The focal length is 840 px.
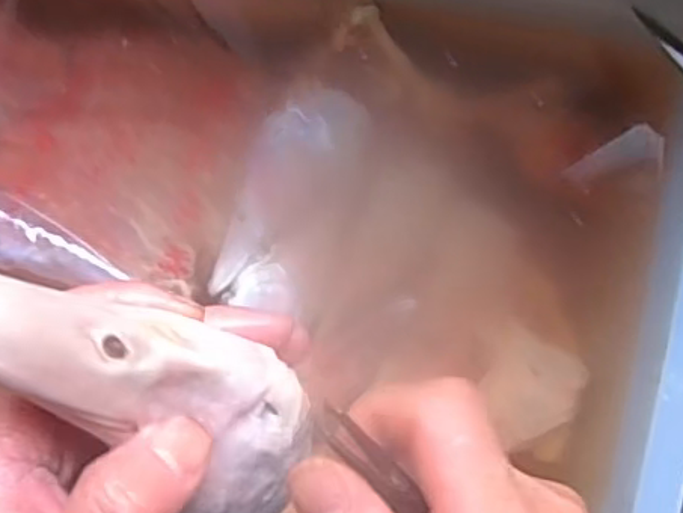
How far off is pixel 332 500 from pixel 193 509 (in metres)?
0.042

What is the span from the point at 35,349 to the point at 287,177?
0.998 feet

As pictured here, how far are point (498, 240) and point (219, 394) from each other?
1.013 ft

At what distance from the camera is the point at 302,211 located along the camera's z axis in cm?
47.5

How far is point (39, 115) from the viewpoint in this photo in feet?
1.611

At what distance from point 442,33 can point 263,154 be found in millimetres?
123

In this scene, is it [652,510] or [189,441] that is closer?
[189,441]

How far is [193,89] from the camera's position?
0.500 metres

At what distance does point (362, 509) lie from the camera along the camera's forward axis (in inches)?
8.32

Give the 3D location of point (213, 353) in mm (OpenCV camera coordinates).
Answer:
(-34, 26, 219)

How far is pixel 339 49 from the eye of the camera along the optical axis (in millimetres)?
471

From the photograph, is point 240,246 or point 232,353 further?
point 240,246

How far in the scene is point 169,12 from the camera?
0.492m

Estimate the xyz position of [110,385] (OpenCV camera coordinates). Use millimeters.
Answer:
(-55, 31, 196)

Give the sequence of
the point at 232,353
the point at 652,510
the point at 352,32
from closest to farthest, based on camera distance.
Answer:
the point at 232,353 → the point at 652,510 → the point at 352,32

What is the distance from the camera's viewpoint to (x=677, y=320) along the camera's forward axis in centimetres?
42.1

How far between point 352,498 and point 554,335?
0.299 meters

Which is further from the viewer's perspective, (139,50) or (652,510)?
(139,50)

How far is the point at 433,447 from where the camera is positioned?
0.212 meters

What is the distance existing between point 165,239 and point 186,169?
44 mm

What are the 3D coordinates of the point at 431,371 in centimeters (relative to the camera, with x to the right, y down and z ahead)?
(5.1, 6.6, 48.6)

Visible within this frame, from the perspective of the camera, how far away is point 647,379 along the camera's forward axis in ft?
1.419

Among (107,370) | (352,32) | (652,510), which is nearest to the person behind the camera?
(107,370)
